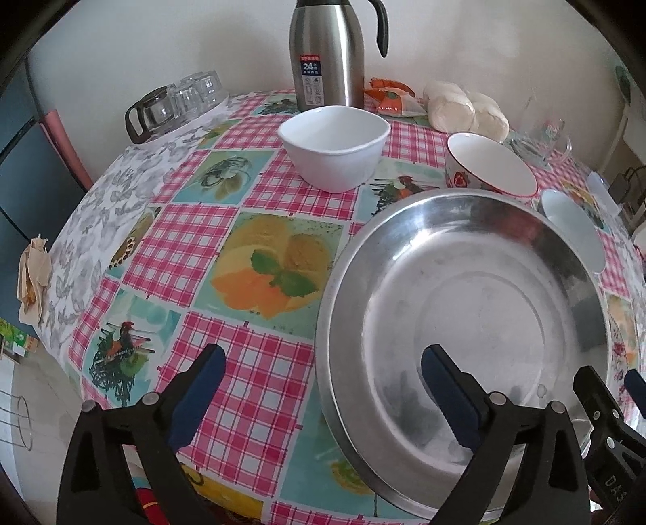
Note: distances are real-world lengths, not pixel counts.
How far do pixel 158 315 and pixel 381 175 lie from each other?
284mm

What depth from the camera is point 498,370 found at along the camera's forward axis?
128 millimetres

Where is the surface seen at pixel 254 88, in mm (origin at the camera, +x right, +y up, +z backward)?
(-174, 490, -486)

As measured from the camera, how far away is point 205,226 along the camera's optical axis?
0.817 feet

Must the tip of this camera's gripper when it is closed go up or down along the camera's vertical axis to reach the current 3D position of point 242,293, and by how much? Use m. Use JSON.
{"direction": "up", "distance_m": 0.021}

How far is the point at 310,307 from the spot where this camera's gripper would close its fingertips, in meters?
0.065

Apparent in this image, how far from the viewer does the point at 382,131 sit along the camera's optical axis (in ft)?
0.734

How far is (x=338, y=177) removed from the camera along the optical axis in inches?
9.09

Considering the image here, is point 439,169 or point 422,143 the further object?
point 422,143

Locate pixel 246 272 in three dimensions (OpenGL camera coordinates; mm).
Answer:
(-68, 4, -215)

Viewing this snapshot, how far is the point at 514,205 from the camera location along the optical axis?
153mm

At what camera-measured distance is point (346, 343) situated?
13.8cm

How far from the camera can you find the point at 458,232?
175 millimetres

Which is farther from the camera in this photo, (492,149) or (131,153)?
(131,153)

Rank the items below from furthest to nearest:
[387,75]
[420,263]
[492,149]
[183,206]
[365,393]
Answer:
[387,75], [183,206], [492,149], [420,263], [365,393]

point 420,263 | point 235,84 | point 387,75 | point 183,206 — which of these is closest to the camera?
point 420,263

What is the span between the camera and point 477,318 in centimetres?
14.9

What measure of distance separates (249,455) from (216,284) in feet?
0.484

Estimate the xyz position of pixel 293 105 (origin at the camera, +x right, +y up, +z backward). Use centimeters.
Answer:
(-5.7, 34.1, -40.3)

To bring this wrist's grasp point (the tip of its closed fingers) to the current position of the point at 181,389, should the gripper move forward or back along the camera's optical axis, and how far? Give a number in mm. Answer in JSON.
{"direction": "back", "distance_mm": 60}

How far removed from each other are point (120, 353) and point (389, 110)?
49.0 cm

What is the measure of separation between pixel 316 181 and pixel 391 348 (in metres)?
0.185

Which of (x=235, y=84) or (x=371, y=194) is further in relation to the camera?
(x=235, y=84)

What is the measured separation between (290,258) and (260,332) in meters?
0.071

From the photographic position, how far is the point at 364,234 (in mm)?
158

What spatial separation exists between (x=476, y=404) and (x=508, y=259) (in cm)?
15.2

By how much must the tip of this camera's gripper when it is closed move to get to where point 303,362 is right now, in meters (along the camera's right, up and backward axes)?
(-0.013, -0.027, -0.043)
